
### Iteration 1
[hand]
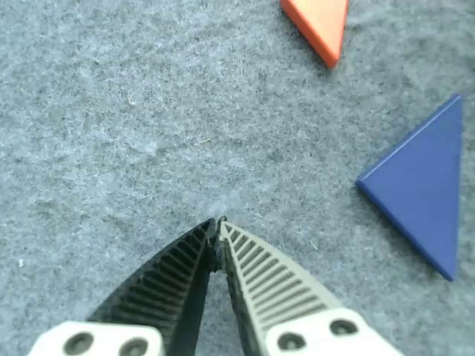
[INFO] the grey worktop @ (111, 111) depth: 0.14 meters
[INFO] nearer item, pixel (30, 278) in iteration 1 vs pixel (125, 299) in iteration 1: Pixel (125, 299) in iteration 1

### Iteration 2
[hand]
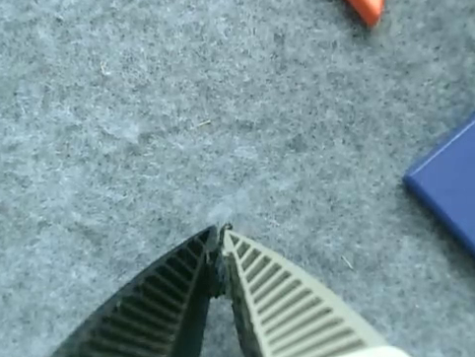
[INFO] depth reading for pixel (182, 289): 0.10 meters
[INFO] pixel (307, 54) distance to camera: 0.13 meters
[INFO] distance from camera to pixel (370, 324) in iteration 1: 0.12 meters
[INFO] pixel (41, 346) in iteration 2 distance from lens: 0.14 meters
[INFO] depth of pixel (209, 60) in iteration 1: 0.14 meters
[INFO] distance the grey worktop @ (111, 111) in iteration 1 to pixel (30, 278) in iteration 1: 0.08 meters
